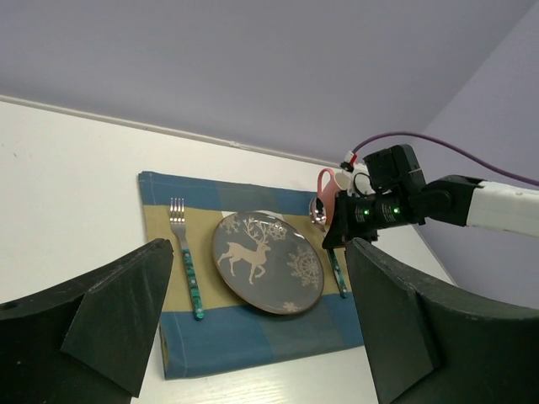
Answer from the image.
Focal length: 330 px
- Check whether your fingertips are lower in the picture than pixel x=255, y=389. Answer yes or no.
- No.
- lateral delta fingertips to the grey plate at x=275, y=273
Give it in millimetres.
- Maybe 13 mm to the right.
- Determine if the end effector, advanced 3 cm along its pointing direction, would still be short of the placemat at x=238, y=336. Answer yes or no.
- yes
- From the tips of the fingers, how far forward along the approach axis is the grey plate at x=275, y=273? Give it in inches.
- Roughly 7.3 in ahead of the tips.
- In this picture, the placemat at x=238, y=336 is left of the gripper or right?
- Left, no doubt.
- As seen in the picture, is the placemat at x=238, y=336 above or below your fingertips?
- The placemat at x=238, y=336 appears below the fingertips in the picture.
